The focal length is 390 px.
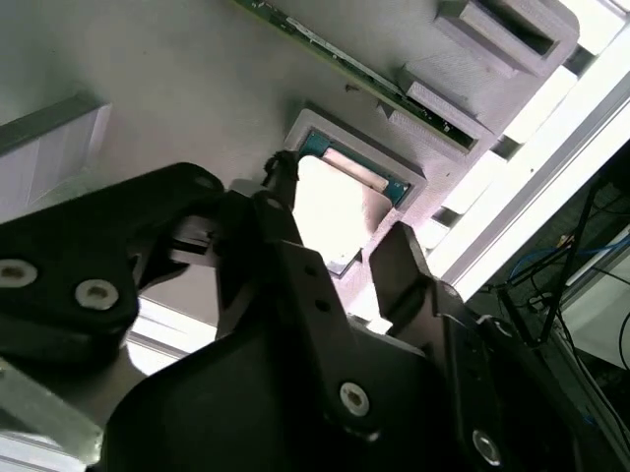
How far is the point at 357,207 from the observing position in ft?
0.524

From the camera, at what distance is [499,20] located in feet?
0.386

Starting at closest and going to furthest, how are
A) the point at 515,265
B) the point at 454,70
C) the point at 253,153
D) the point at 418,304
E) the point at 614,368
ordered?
1. the point at 418,304
2. the point at 454,70
3. the point at 253,153
4. the point at 515,265
5. the point at 614,368

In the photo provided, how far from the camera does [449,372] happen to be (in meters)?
0.083

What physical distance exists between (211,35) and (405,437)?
0.463 feet

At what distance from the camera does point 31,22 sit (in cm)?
14.1

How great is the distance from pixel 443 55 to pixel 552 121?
5.7cm

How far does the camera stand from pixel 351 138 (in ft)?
0.487

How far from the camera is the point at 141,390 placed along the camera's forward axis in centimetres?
6.0

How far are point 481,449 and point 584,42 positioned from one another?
0.151 m

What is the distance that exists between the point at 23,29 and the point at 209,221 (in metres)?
0.114

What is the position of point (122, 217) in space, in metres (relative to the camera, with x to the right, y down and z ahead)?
(-0.042, -0.003, 0.084)

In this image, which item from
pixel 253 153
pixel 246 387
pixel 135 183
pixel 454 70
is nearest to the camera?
pixel 246 387

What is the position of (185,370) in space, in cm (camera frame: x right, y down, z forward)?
(-2.1, 2.3, 6.5)

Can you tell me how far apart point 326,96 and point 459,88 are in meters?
0.051

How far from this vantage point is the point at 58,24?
0.463 ft

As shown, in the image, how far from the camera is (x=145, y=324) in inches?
9.13

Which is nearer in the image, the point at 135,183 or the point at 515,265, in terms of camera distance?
the point at 135,183

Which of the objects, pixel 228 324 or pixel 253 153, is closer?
pixel 228 324

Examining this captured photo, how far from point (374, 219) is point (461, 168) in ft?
0.139

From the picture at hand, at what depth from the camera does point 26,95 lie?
0.155 metres

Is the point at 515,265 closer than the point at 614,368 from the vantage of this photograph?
Yes

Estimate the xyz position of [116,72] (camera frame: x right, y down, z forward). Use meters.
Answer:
(-0.076, -0.062, 0.149)
